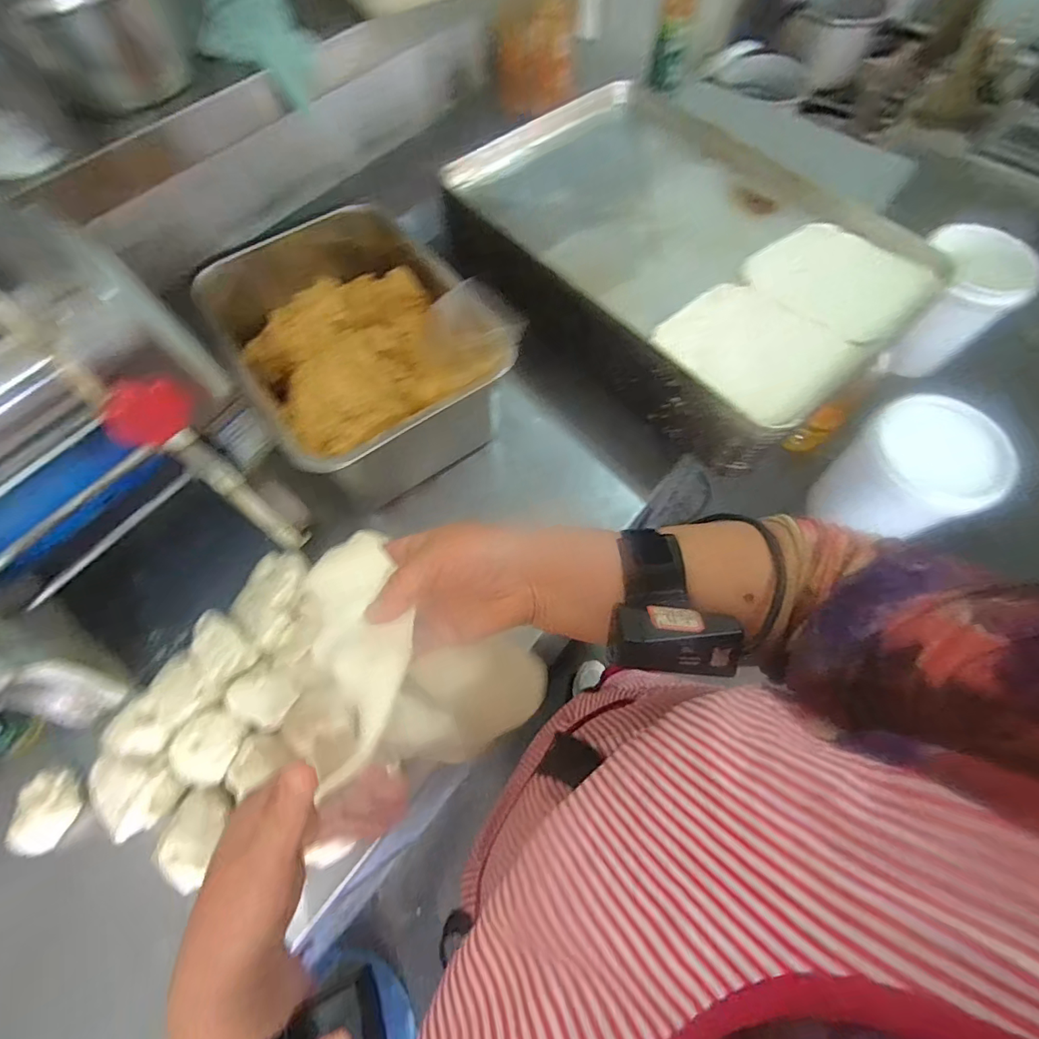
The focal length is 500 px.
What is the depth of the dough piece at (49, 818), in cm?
47.1
